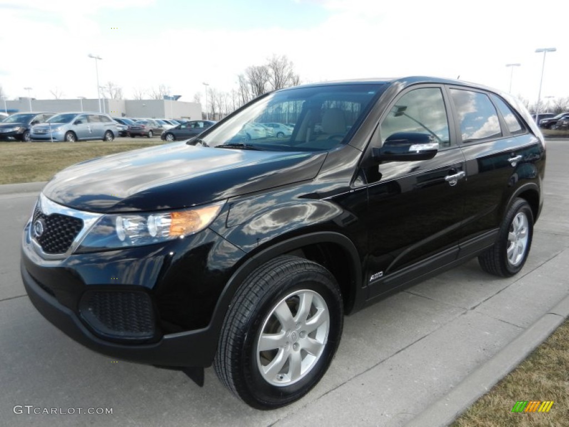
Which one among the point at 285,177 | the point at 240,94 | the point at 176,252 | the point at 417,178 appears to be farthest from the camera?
the point at 240,94

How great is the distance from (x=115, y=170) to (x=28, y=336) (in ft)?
4.76

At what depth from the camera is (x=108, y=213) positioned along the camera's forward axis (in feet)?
6.63

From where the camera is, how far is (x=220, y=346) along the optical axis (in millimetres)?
2115

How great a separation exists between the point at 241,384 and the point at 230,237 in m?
0.73

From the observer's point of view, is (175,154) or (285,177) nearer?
(285,177)

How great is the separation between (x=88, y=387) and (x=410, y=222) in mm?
2195

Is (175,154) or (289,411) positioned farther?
(175,154)

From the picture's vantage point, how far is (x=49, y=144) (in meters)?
17.1

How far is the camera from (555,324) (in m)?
3.20

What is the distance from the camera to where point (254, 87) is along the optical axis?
55.2 meters

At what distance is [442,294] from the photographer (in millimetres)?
3930

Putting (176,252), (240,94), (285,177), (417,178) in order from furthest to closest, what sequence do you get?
(240,94)
(417,178)
(285,177)
(176,252)

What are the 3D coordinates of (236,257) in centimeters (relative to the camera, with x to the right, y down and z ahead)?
(-22, 20, 204)

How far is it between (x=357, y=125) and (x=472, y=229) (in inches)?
58.2

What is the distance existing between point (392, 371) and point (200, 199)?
1.64 meters

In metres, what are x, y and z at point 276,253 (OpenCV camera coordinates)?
(-0.04, 0.20, 2.19)

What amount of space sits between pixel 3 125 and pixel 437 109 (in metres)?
22.6

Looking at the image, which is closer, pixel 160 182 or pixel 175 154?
pixel 160 182

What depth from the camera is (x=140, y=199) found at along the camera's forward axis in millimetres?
2033

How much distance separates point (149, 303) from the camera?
194 cm

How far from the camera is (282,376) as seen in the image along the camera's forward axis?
2377mm

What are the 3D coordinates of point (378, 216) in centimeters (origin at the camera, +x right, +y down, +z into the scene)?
(56, 2, 266)
